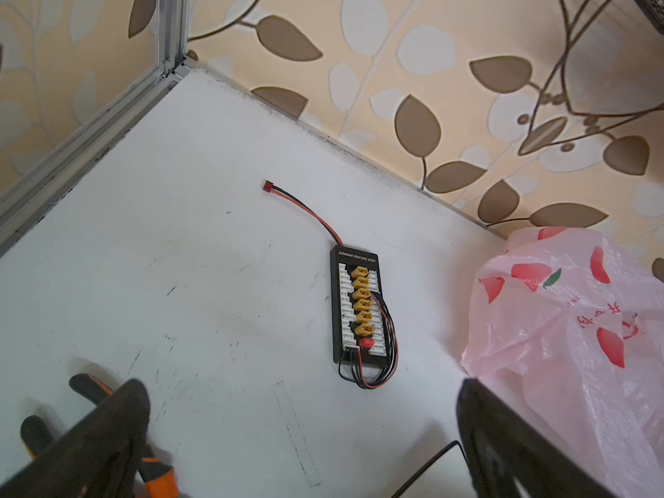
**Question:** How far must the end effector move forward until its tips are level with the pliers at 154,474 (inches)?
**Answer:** about 2.8 in

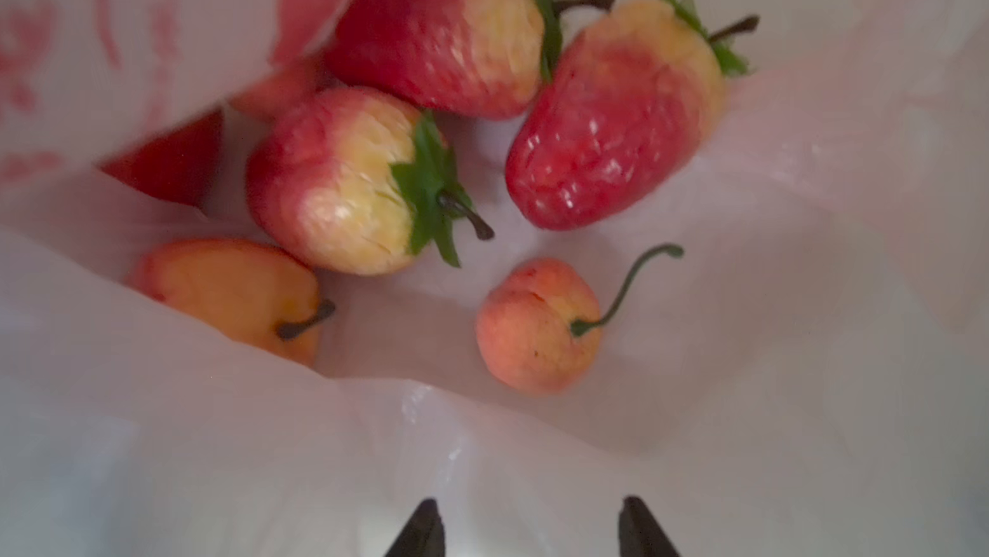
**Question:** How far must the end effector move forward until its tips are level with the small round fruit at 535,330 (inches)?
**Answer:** about 2.1 in

